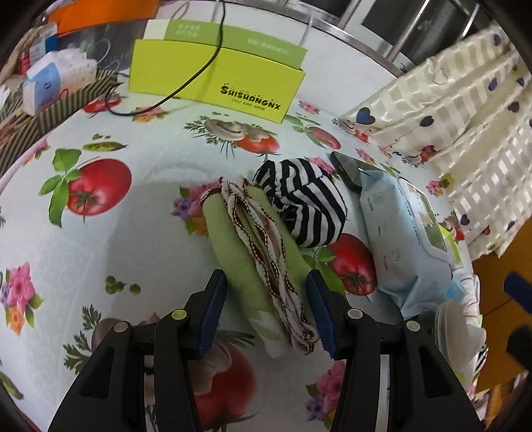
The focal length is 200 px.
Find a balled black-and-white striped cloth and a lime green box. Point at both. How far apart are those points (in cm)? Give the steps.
Balled black-and-white striped cloth: at (300, 191), depth ≈ 13.2 cm
Lime green box: at (257, 86), depth ≈ 25.0 cm
Gap across the image ≈ 18.2 cm
Depth gap = 25.0 − 13.2 = 11.8 cm
Straight-line distance = √(gap across the image² + depth gap²) = √(18.2² + 11.8²) = 21.7 cm
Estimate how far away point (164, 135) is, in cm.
19.2
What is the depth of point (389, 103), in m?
0.360
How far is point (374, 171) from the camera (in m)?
0.216
